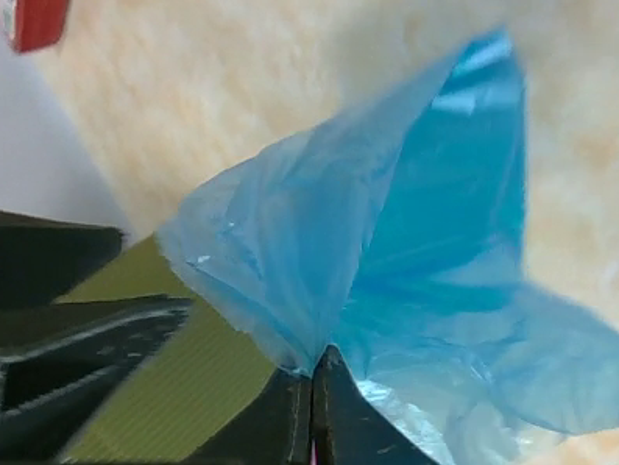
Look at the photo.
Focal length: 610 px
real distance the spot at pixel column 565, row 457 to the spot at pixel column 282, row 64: 0.326 metres
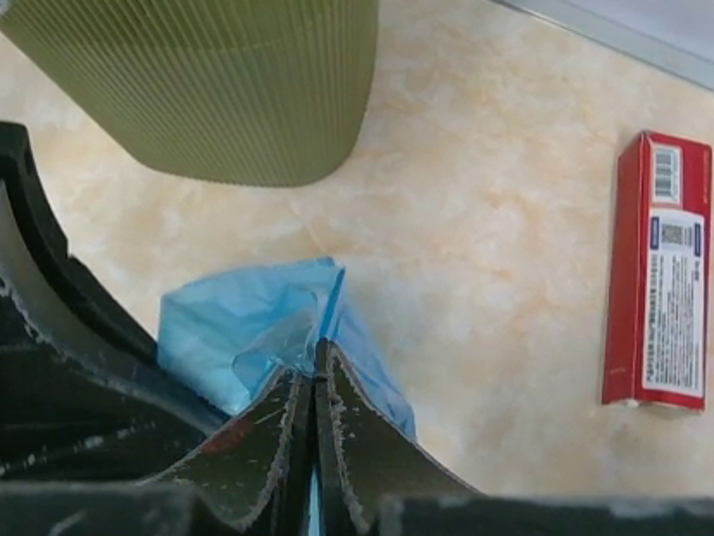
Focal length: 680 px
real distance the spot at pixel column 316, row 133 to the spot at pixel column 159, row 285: 0.168 metres
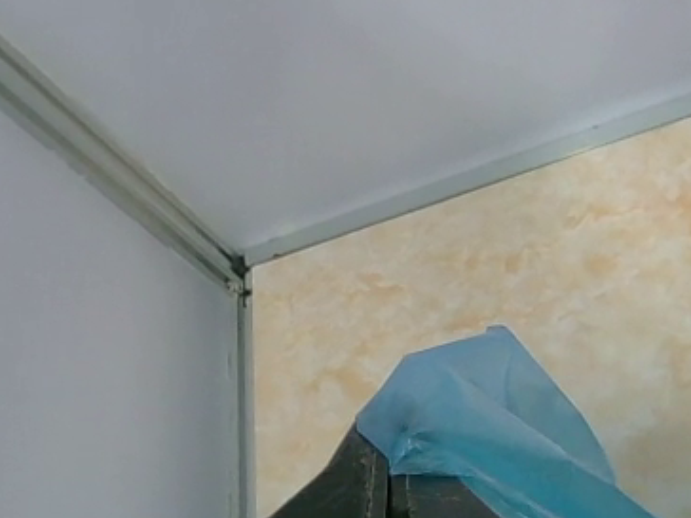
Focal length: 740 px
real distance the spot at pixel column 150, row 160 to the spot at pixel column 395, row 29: 0.255 metres
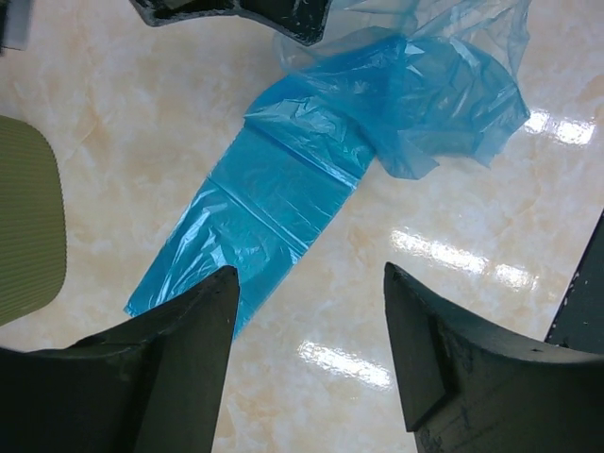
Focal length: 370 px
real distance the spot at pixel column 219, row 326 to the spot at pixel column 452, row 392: 0.073 metres
